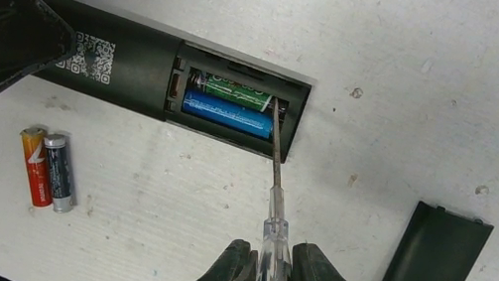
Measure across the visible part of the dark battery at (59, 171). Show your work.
Actual span ≈ 4.3 cm
Edges: (54, 134), (65, 211)
Span in pixels = √((65 − 54)² + (211 − 134)²) = 78 px
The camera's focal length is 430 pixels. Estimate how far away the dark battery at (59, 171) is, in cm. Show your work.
Depth = focal length × actual span / span in pixels = 430 × 4.3 / 78 = 23.7 cm
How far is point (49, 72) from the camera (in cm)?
20.0
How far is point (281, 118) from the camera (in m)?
0.20
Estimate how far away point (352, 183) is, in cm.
21.7
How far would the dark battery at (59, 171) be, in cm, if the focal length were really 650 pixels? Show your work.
Depth = focal length × actual span / span in pixels = 650 × 4.3 / 78 = 35.8 cm
